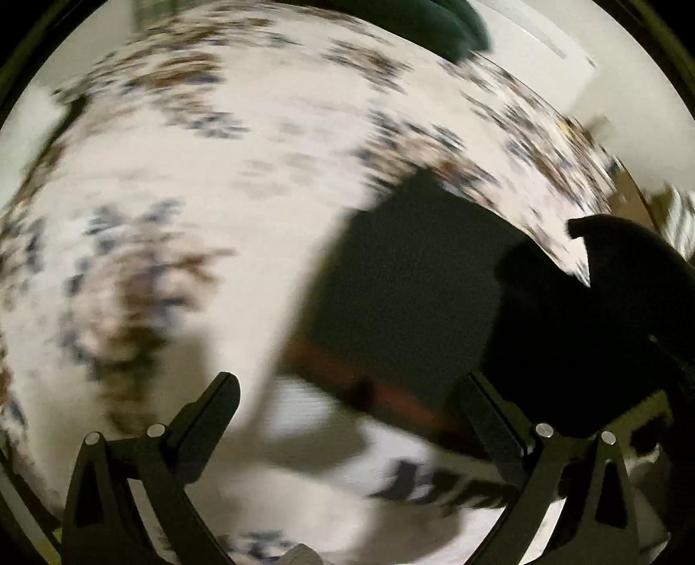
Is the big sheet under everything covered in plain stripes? No, the sheet has a floral pattern on a cream background.
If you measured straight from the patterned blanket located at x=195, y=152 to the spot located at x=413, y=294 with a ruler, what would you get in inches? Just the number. 11.3
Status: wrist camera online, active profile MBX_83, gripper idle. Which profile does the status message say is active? MBX_83
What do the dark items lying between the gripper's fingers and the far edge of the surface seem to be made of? They seem to be made of fabric.
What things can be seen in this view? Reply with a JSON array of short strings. ["floral bedspread", "folded dark cloth with a reddish band and a white section", "black item on the right", "dark green item at the top", "two black gripper fingers"]
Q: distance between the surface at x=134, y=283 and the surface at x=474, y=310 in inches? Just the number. 13.0
